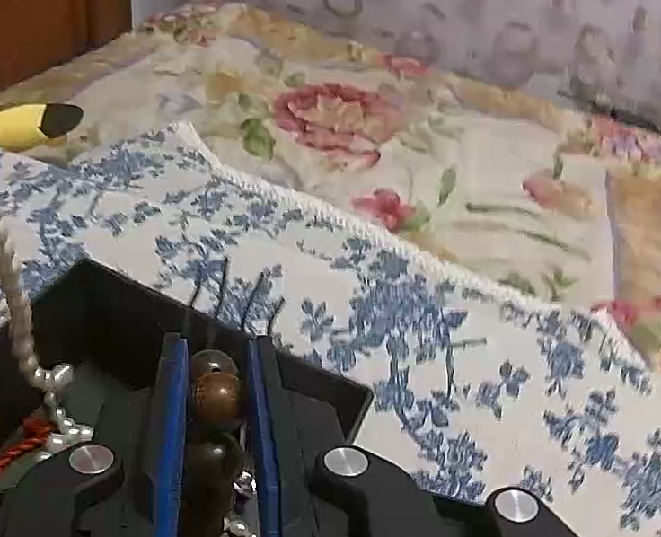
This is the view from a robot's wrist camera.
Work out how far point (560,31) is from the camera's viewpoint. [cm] 170.4 centimetres or so.
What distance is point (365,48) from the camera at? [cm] Maybe 129.3 centimetres.
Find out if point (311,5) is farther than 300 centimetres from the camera No
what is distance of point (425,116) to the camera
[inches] Somewhere near 42.7 inches.
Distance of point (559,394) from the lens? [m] Looks like 0.263 metres.
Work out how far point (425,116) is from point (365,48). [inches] I get 12.9 inches.
